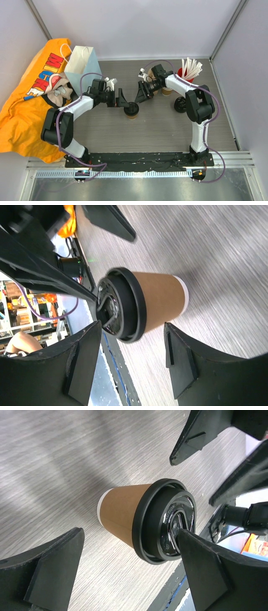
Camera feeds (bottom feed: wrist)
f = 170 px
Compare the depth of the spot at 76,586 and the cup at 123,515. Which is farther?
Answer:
spot at 76,586
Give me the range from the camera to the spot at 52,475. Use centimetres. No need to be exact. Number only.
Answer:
17
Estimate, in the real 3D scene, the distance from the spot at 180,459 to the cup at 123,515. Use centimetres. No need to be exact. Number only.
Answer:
9
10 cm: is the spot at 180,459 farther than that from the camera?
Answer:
yes
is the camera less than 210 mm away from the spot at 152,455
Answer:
no
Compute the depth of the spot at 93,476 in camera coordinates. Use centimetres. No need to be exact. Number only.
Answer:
20
